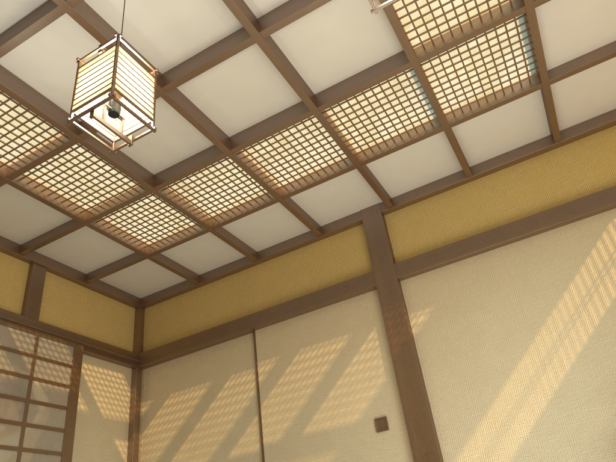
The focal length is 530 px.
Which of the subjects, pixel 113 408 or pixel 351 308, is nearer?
pixel 351 308

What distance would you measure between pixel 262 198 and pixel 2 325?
2.30m

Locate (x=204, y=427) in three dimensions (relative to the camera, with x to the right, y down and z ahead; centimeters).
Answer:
(-94, 178, 484)

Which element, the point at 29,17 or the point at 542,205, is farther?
the point at 542,205

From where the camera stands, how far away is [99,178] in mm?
4083

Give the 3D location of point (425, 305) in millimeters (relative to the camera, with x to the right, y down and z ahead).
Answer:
(944, 596, 4283)

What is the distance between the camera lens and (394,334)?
4.22 m

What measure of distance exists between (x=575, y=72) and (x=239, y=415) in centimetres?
380

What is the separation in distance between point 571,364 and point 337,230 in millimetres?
2213

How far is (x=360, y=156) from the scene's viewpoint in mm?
4197

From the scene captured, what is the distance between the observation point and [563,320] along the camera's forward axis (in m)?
3.74

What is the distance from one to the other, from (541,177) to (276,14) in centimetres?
252

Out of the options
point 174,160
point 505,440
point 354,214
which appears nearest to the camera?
point 505,440

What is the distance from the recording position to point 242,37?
3119 millimetres

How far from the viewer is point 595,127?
4.15 metres

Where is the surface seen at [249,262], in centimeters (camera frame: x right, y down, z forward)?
(-57, 31, 528)

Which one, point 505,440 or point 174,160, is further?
point 174,160

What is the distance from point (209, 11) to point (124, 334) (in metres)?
3.64

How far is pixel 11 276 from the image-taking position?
4.58 metres

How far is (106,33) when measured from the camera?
9.77 ft

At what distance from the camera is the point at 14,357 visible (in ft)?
13.8

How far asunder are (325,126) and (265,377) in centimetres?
230

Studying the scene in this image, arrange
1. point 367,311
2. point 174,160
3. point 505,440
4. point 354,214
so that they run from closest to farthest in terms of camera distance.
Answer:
point 505,440
point 174,160
point 367,311
point 354,214
